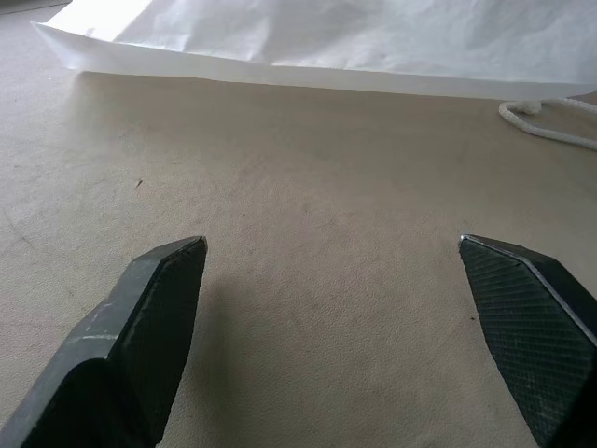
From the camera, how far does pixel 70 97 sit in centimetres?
16.1

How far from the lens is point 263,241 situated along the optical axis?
0.384 feet

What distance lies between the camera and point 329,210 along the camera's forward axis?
126mm

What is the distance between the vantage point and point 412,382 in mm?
90

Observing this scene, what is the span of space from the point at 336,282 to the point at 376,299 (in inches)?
0.48

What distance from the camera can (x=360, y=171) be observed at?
0.14 meters

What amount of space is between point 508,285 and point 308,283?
0.168 feet

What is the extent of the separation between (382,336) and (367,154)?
0.251 ft

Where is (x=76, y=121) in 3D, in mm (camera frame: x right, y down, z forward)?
(-92, -44, 151)

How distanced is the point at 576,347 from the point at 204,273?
8.8cm

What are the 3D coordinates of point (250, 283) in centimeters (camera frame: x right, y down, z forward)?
(-1.4, 1.6, 10.7)

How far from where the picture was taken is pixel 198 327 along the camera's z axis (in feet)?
0.32

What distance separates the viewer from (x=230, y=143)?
147 mm

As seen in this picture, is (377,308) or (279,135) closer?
(377,308)

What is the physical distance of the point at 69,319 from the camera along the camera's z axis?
95 mm

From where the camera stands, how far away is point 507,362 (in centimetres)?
7.8

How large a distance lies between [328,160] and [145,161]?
69 millimetres

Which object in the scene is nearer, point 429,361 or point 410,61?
point 429,361

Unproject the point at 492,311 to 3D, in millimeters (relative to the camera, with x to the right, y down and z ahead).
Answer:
(45, 19, 84)

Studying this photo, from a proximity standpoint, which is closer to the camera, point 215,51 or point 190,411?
point 190,411

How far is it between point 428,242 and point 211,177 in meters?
0.08
